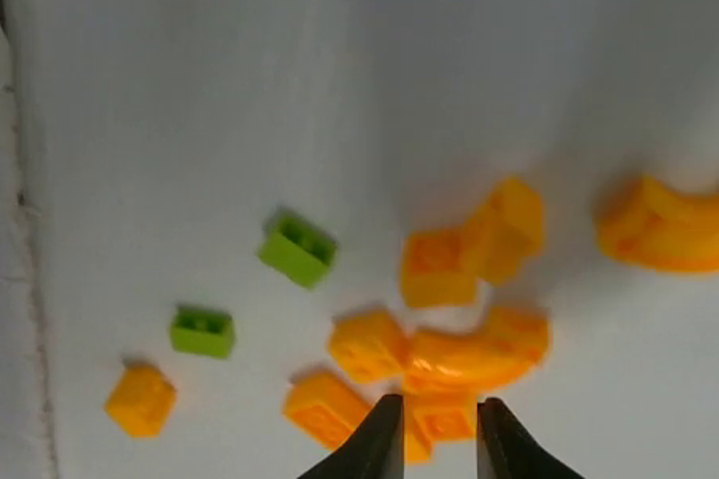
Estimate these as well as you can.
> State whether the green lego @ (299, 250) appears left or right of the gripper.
left
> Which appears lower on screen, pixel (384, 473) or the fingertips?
pixel (384, 473)
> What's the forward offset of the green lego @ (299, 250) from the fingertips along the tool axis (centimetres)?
2.6
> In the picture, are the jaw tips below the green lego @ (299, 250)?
yes
